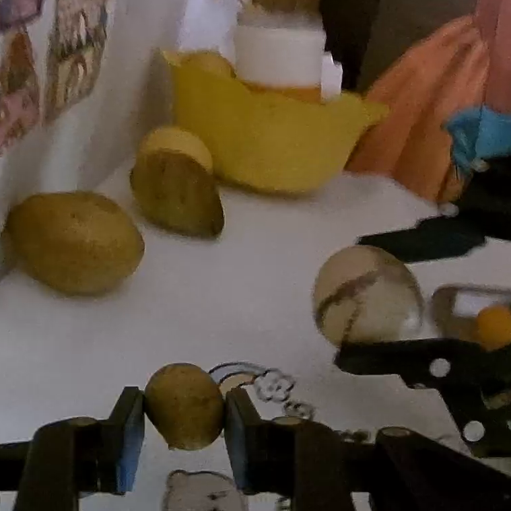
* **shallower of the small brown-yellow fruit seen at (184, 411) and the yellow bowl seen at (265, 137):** small brown-yellow fruit
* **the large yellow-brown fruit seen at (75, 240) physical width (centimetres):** 7.4
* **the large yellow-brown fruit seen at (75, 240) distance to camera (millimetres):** 243
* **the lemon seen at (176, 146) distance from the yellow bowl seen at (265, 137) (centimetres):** 7.4
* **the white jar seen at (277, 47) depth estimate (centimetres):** 38.7
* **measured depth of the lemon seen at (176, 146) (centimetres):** 37.6
